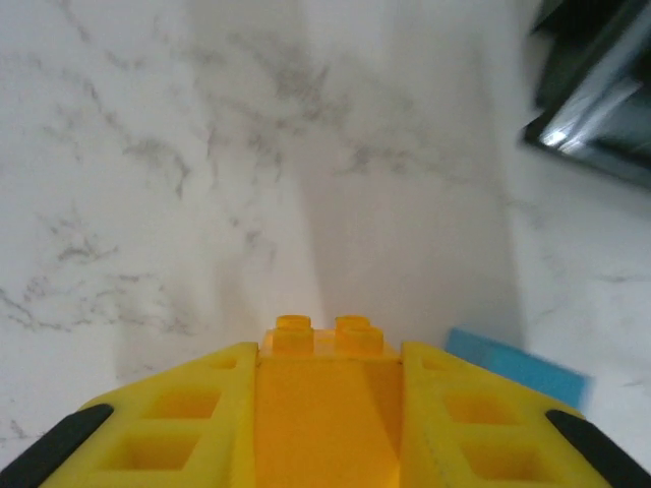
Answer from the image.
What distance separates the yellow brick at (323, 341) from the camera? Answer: 9.7 centimeters.
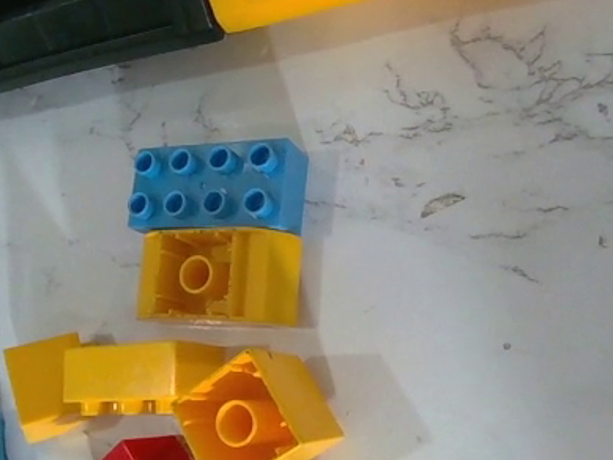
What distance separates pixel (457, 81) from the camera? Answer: 21.8 centimeters.
